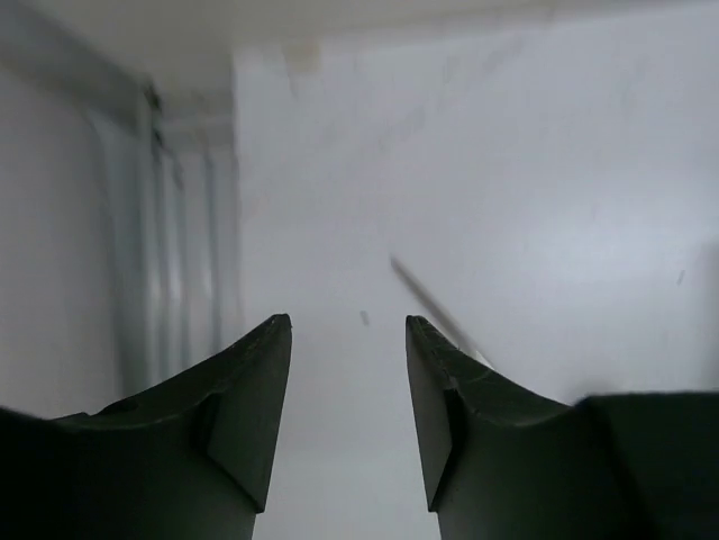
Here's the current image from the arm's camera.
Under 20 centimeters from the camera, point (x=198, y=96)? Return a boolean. False
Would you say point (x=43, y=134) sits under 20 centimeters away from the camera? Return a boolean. False
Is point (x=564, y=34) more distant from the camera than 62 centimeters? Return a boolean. False
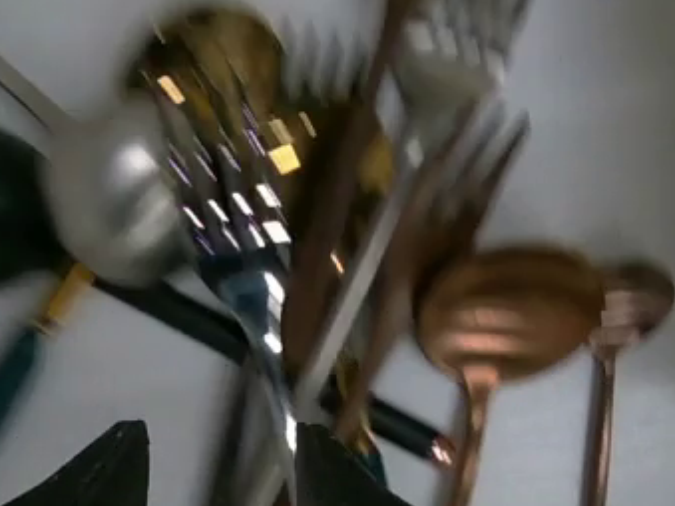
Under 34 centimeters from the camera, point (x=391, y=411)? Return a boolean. True
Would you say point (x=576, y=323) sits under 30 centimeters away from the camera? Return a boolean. True
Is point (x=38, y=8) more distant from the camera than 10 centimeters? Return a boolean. True
